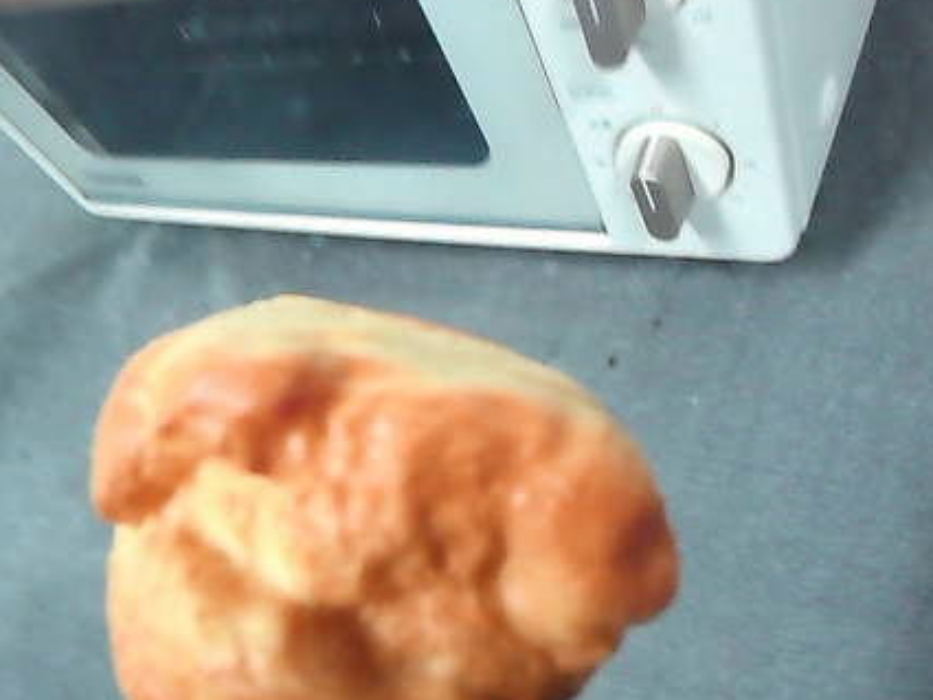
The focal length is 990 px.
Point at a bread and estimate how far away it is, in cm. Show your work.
Pixel: (369, 576)
Edges: (99, 425), (585, 682)
Size in the image = √((585 - 99)² + (682 - 425)²) = 550 px
True size ≈ 4.7 cm
Distance from the camera = focal length · true size / size in the image = 990 · 4.7 / 550 = 8.5 cm
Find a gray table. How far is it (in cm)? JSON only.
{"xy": [841, 532], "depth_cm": 31.8}
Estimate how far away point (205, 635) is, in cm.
7.9
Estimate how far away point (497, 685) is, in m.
0.080
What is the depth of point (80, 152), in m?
0.492
